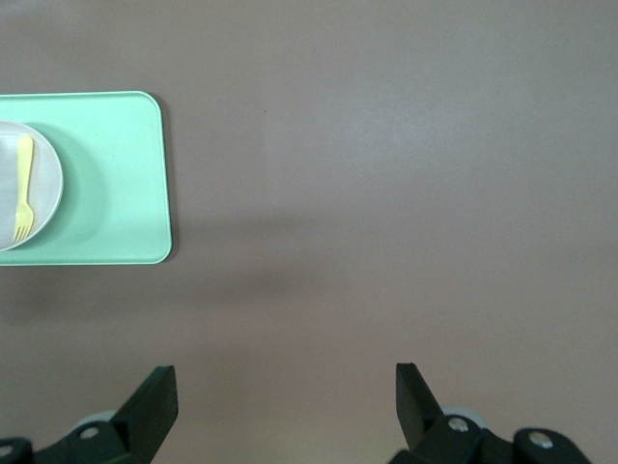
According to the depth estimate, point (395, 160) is 56 cm from the camera.
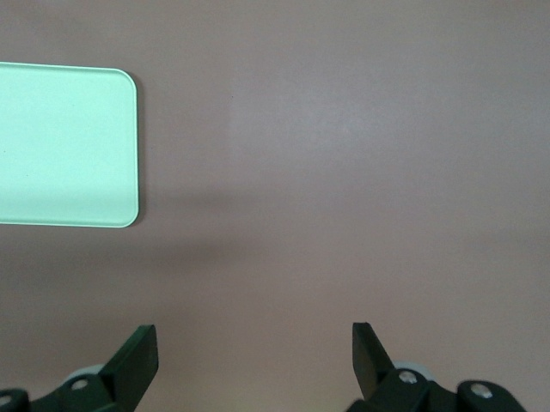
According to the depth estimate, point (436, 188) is 59 cm from the camera.
